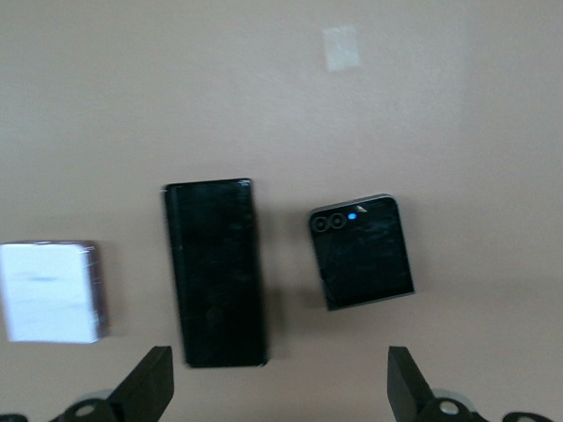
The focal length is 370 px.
Work out how far the gripper fingertips are from the small squarish black phone at (362,254). [cm] No need to be exact. Write numbers in words. fourteen centimetres
The long slim black phone at (214,271) — how far ahead of the fingertips along the approach axis (cm)? No need to be exact. Write numbers in words. thirteen centimetres
What is the current distance between the fingertips and the pale lilac-white phone at (50,290) (cm)? No need to be exact. Write numbers in words. twenty-four centimetres
Lateral offset direction of the long slim black phone at (214,271) relative to the TCP: left or right? left
